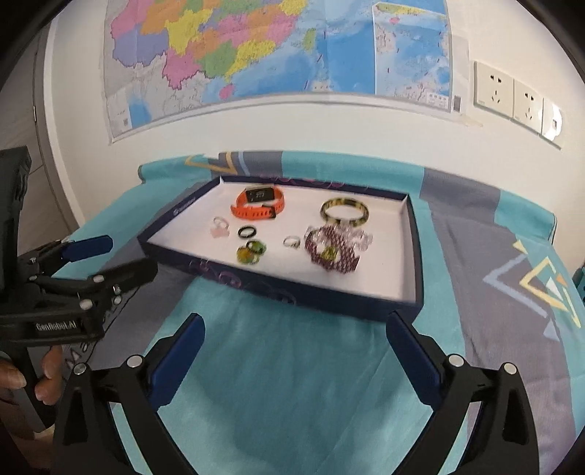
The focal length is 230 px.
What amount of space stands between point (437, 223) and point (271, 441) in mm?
302

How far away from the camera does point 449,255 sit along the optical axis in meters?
0.211

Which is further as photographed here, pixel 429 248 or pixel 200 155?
pixel 200 155

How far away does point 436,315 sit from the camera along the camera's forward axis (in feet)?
0.515

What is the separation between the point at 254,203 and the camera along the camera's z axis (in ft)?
1.033

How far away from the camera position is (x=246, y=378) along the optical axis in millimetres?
133

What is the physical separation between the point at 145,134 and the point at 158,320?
55.1cm

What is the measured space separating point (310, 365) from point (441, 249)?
0.195 meters

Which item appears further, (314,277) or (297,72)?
(297,72)

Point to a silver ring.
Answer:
(293,241)

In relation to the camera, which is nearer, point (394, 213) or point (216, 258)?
point (216, 258)

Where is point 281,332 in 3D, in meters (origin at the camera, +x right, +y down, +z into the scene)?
(-0.009, 0.060, 0.161)

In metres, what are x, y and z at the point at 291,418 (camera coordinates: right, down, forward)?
(-0.002, 0.102, 0.110)

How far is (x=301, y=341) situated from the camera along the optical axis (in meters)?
0.155

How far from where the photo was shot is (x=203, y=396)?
0.121 m

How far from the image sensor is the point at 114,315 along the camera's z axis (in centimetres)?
17.0

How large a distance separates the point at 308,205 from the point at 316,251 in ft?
0.323

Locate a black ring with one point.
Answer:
[246, 232]

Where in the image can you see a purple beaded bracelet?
(333, 254)

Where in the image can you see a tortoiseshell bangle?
[344, 214]

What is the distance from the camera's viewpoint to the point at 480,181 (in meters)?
0.289

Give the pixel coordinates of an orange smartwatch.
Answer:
(258, 205)

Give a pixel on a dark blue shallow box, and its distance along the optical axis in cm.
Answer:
(415,256), 18.4 cm
